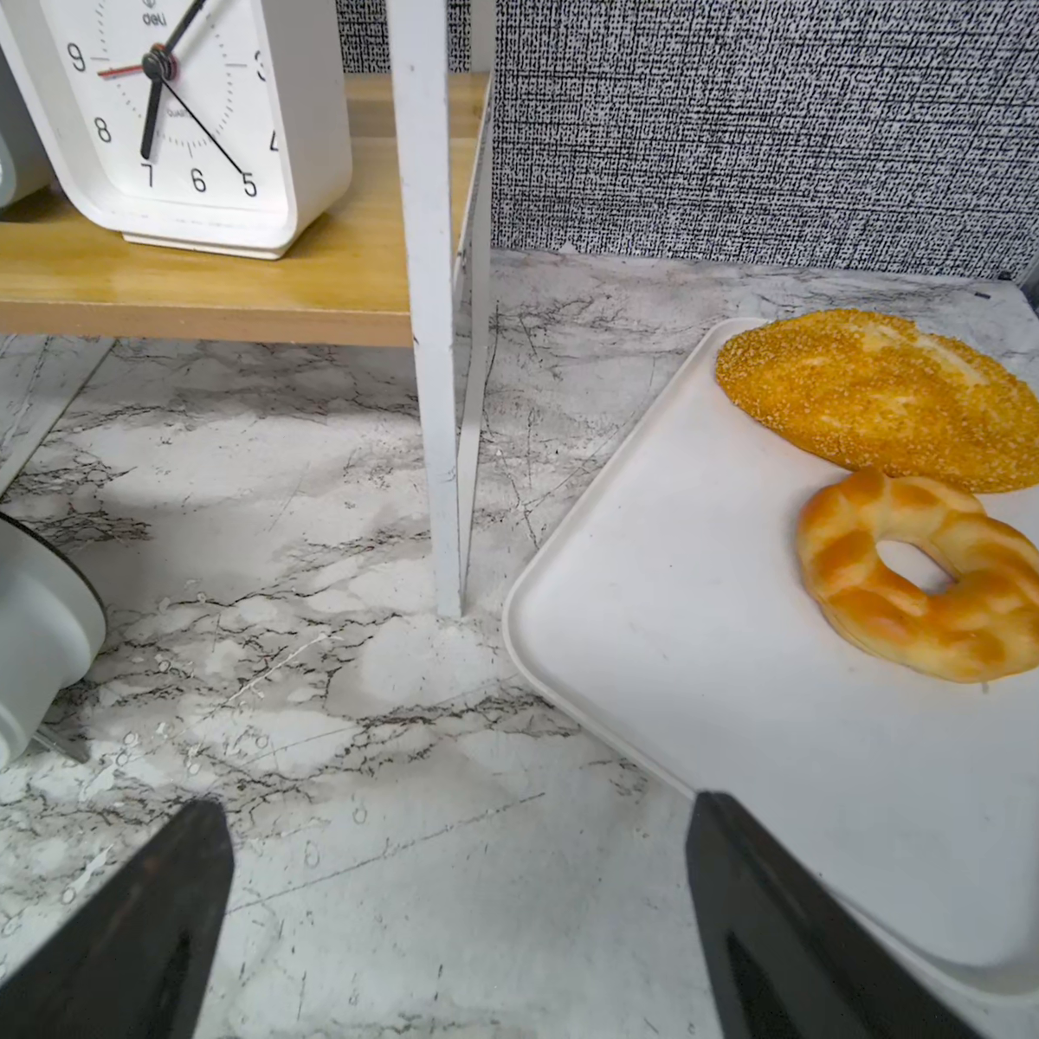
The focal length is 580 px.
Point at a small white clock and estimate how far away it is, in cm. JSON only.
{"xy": [187, 99], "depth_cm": 16.0}
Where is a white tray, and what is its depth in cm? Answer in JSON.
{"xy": [914, 781], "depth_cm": 23.4}
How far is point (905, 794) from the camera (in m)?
0.23
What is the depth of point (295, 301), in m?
0.17
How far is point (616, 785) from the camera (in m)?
0.24
